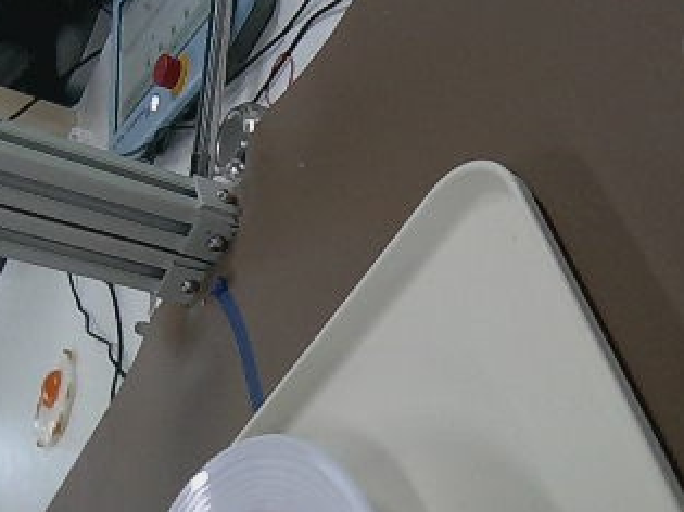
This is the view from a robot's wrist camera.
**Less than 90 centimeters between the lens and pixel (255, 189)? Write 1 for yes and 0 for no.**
1

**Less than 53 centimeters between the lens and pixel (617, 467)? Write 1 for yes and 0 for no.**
1

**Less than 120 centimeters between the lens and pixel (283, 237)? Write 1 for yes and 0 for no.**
1

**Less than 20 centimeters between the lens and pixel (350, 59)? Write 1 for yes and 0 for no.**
0

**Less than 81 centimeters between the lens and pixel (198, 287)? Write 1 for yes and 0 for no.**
1

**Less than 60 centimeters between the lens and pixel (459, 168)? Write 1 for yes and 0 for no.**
1

